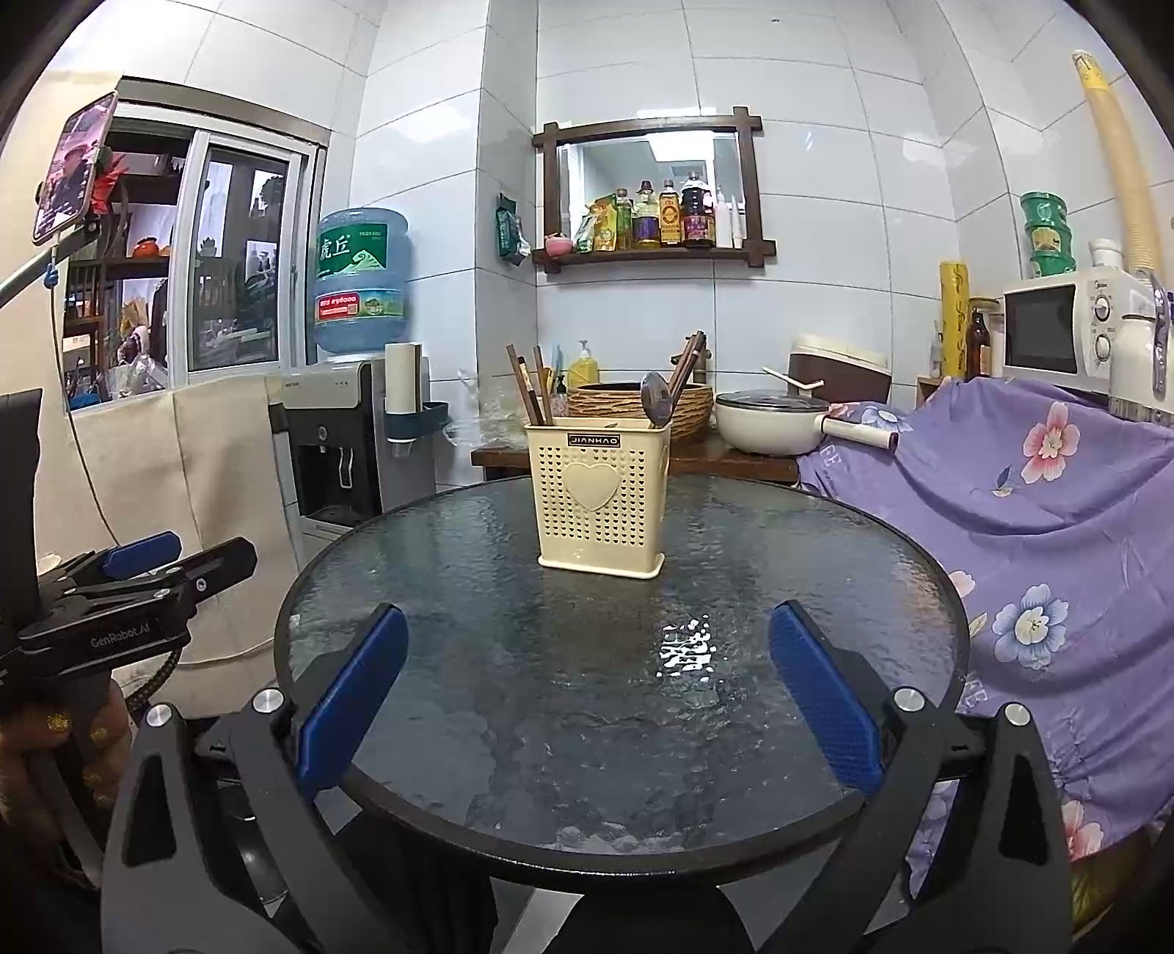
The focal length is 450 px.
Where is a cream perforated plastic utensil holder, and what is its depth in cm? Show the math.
Location: (601, 472)
Endpoints: (534, 493), (664, 499)
Apparent size = √((664 − 534)² + (499 − 493)²) = 130 px
Actual size ≈ 13.6 cm
Distance = focal length × actual size / apparent size = 450 × 13.6 / 130 = 47.1 cm
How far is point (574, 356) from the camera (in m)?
1.48
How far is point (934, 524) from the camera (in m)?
0.66
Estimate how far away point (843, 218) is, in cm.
110.3
